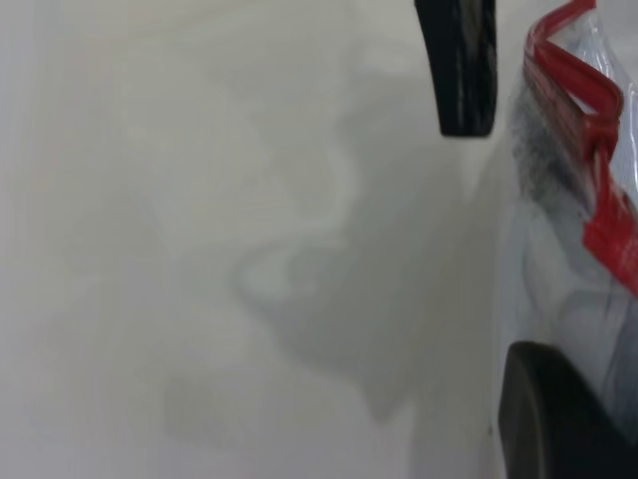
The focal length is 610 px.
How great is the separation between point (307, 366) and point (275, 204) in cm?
9.7

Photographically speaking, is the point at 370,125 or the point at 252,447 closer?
the point at 252,447

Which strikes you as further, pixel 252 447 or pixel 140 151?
pixel 140 151

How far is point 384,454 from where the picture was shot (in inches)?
10.34

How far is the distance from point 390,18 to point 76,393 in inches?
11.95

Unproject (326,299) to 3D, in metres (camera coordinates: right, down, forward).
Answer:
(0.000, 0.026, 0.303)

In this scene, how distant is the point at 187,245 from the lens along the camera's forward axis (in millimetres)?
325

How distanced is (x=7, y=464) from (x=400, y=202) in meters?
0.223

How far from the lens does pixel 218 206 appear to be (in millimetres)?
338

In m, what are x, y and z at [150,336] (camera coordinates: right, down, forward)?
(-0.086, 0.044, 0.299)

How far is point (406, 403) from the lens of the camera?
0.274 m

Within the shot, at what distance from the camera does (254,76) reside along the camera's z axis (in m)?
0.392

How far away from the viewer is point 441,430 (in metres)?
0.267

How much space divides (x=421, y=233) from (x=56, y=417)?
0.196 m

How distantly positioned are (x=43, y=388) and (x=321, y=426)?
0.437 ft

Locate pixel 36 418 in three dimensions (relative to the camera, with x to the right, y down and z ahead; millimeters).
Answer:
(-132, 78, 281)

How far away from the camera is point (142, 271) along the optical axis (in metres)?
0.319

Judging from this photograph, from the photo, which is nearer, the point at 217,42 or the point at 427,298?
the point at 427,298

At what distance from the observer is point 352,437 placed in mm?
267

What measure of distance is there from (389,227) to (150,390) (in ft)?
0.470

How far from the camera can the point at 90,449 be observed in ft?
0.889
